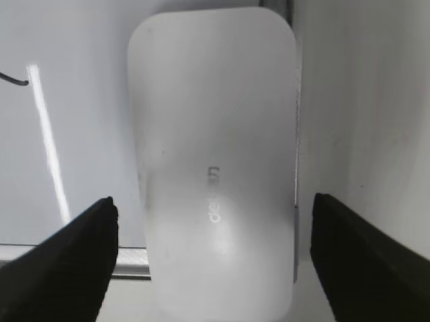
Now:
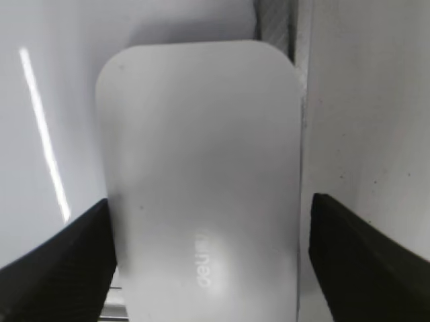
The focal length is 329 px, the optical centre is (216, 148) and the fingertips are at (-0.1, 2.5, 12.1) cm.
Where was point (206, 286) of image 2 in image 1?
[216, 222]
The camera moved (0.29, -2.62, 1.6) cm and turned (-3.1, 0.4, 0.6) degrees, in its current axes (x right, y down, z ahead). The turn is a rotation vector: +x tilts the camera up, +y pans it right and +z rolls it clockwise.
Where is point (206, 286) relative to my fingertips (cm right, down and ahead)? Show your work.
In image 1: (216, 222)
Lens distortion: small
Without the rotation = (216, 222) rotated by (3.1, -0.4, -0.6) degrees = (214, 204)
Parallax in y = 204 - 286 = -82 px
Pixels from centre = 204 - 148 = 56 px
Depth = (focal length * move down - pixels from centre * move ahead) / parallax = (329 * (-2.62) - 56 * 1.6) / (-82) = (-861.98 - 89.6) / (-82) = -951.58 / (-82) = 11.6 cm
Right of the camera = (x - centre x) * depth / focal length = (206 - 216) * 11.6 / 329 = -0.4 cm
Down from the camera = (y - centre y) * depth / focal length = (286 - 148) * 11.6 / 329 = 4.9 cm
Offset = (right, down, depth) - fingertips = (-0.4, 4.9, 11.6) - (-0.1, 2.5, 12.1) = (-0.3, 2.4, -0.5) cm
Between the fingers? no
